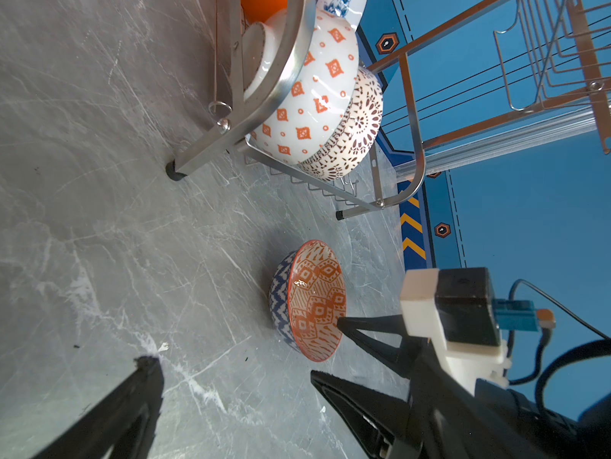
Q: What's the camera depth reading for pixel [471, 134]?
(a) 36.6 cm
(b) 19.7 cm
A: a
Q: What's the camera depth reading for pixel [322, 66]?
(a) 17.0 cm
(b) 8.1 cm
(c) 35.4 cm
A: a
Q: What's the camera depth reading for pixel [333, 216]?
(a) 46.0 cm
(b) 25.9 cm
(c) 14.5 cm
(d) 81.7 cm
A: a
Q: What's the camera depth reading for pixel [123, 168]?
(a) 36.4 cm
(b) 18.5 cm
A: b
